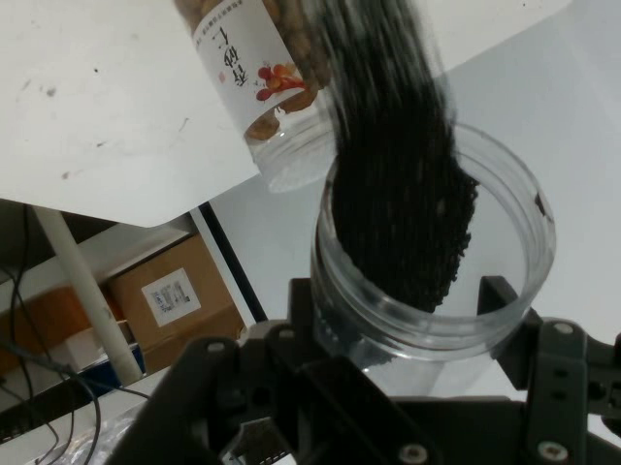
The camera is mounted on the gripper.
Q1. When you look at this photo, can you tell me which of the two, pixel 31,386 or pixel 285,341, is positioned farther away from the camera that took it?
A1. pixel 31,386

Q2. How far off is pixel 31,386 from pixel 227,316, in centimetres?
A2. 40.4 cm

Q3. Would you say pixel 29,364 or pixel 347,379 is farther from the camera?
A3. pixel 29,364

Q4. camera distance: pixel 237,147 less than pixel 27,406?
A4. yes

